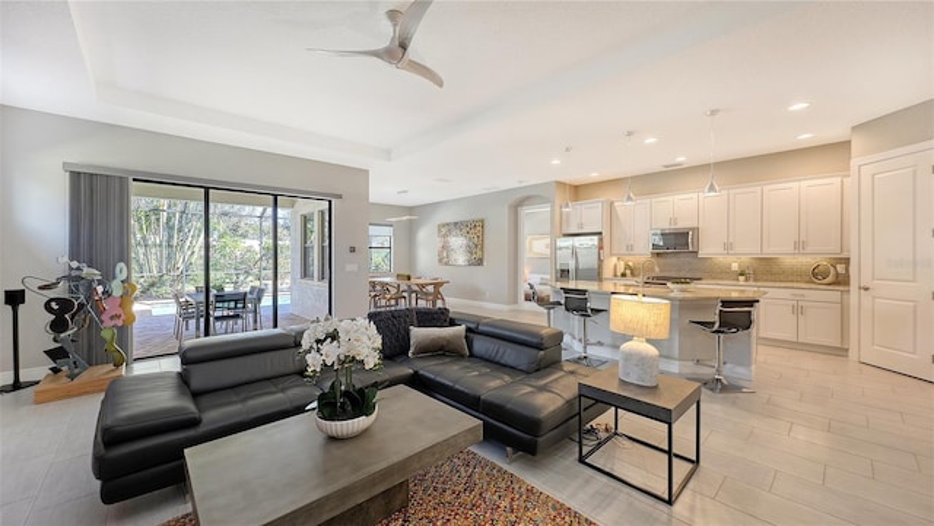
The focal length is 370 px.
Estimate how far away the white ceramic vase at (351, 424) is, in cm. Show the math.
Opposite edges: (315, 422), (377, 413)
Actual size ≈ 30.4 cm
Apparent size = √((377 − 315)² + (422 − 413)²) = 63 px
Distance from the camera = focal length × actual size / apparent size = 370 × 30.4 / 63 = 178.5 cm
